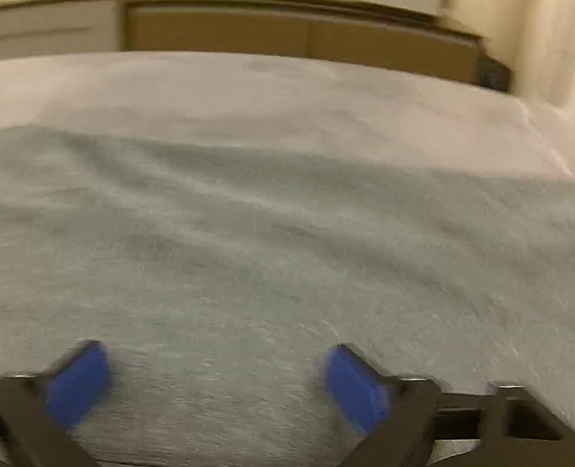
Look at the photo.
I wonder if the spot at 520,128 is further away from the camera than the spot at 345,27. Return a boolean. False
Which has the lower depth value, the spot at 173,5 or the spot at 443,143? The spot at 443,143
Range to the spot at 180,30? 1.30 meters
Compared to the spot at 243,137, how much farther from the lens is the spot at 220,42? 1.00 meters
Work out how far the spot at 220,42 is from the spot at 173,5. 0.21 meters
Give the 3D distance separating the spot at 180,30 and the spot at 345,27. 0.52 meters
